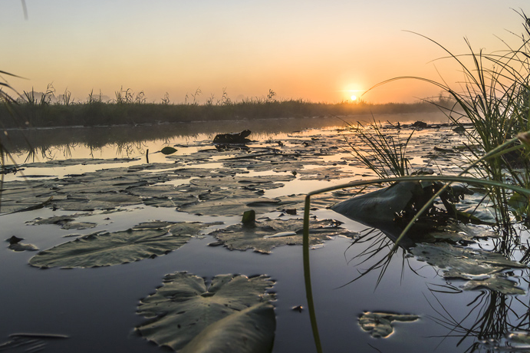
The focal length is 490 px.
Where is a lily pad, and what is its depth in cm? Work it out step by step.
Location: (110, 248)
Edge pixels: (29, 262), (190, 237)
Size in pixels = √((190 - 29)² + (262 - 237)²) = 163 px
Actual size ≈ 30.0 cm
Depth = focal length × actual size / size in pixels = 490 × 30.0 / 163 = 90.2 cm
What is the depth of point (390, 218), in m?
1.119
